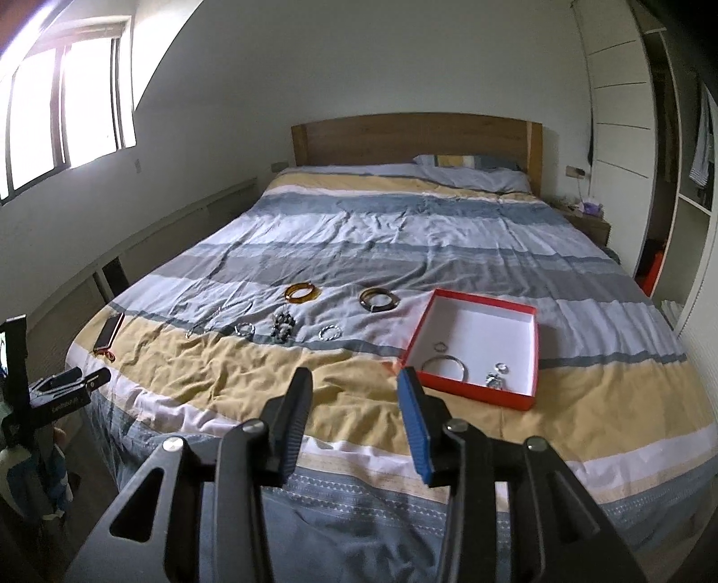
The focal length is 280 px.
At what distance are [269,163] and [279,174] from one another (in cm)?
52.0

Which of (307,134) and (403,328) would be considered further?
(307,134)

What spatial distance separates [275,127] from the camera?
1.844 m

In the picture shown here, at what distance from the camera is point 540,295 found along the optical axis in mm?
515

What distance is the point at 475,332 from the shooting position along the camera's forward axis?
46.1 centimetres

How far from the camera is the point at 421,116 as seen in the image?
1.530 metres

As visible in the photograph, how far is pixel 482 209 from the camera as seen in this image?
1091 mm

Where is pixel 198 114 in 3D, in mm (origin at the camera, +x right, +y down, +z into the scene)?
(-1094, -1311, 1360)

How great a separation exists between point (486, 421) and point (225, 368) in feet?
1.377

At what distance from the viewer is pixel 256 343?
1.630 ft

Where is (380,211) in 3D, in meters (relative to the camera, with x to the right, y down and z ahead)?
(0.108, -0.384, 1.121)

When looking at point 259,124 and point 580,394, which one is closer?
point 580,394

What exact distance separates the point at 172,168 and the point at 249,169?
0.851 metres

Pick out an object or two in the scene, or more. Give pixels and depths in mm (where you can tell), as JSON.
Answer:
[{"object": "beaded bracelet", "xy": [284, 327]}, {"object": "amber bangle", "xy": [303, 292]}, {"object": "thin bangle", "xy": [444, 366]}, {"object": "dark bangle", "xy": [378, 300]}, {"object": "red box", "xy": [534, 340], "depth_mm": 388}, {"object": "wardrobe", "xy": [664, 201]}]

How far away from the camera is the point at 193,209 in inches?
61.65

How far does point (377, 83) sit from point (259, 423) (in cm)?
212.4

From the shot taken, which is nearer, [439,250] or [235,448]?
[235,448]

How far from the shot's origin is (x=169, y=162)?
127.5 centimetres
